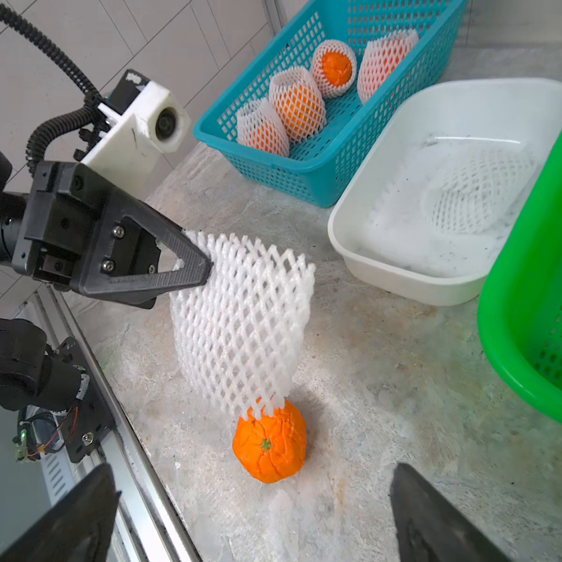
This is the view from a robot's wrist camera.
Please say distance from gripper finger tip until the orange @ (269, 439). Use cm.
19
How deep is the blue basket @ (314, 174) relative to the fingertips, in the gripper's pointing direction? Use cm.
33
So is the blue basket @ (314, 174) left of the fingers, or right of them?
right
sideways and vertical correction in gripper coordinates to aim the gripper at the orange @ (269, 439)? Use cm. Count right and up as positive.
[2, -14]
